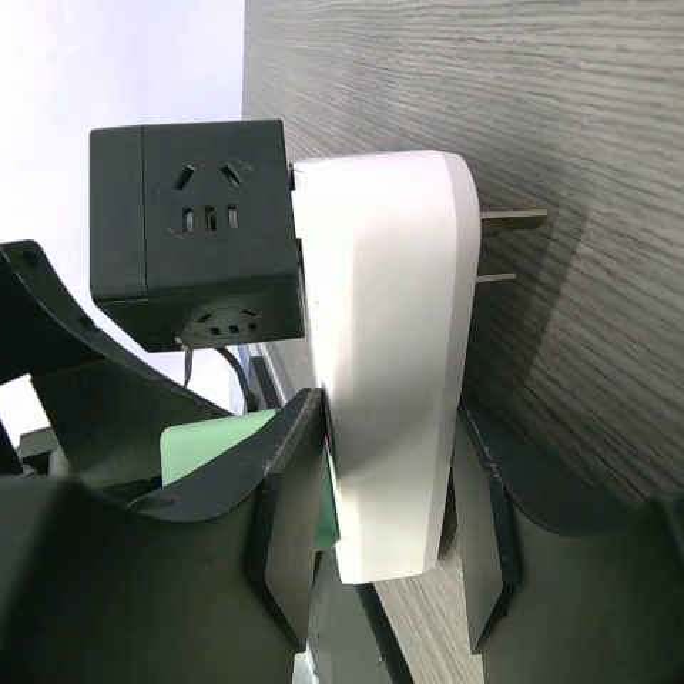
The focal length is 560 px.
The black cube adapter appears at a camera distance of 0.164 metres.
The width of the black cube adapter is 0.057 metres.
